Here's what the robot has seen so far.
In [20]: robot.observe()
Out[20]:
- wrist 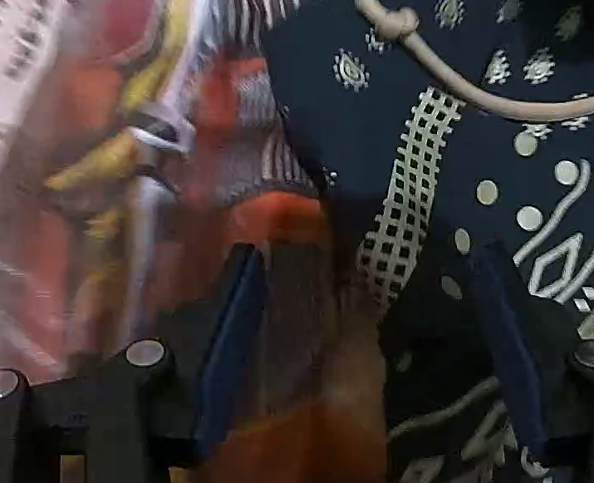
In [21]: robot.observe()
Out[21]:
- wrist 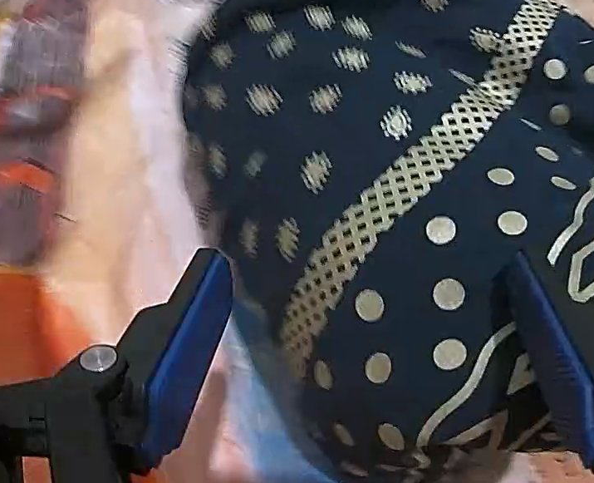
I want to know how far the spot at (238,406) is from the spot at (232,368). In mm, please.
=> 17
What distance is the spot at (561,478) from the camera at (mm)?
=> 169
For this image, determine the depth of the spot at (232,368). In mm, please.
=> 224
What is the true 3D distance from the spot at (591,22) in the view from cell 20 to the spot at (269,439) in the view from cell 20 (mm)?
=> 166
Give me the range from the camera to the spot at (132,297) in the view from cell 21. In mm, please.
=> 253
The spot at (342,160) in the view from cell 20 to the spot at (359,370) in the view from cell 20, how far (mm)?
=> 63
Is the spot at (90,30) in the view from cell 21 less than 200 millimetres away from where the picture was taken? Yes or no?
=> No
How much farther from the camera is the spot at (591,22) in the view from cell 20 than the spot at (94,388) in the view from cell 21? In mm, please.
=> 62
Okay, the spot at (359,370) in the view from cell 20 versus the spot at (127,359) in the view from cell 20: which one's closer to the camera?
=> spot at (127,359) in the view from cell 20
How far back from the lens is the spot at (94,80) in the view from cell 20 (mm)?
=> 136
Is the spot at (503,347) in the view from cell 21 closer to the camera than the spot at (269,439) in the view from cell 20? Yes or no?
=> Yes
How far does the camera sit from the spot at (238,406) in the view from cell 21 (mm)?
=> 218
